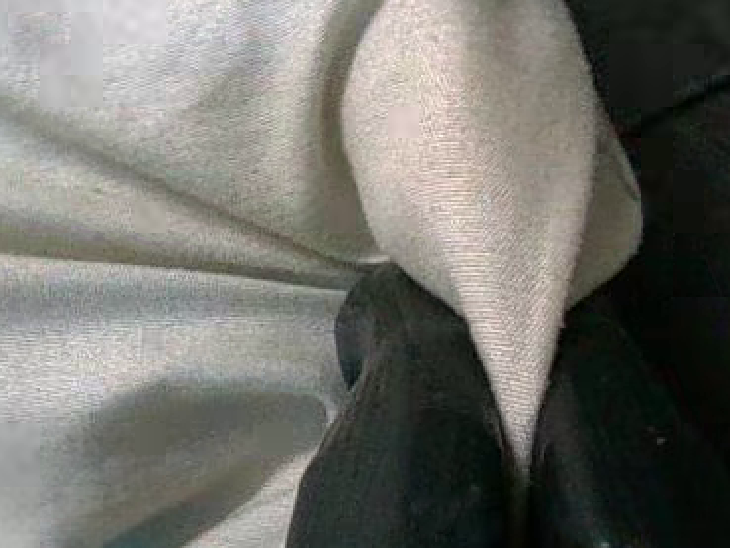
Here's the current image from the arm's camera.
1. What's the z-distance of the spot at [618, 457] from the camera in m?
Approx. 0.059 m.
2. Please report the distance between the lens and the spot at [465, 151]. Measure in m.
Approx. 0.070 m.
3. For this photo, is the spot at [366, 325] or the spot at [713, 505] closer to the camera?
The spot at [713, 505].
